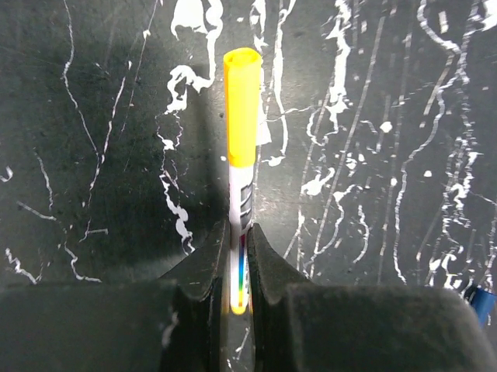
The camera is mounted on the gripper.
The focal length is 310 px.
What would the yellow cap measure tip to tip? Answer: My estimate is 4.1 cm.
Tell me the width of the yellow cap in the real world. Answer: About 1.1 cm, judging by the image.
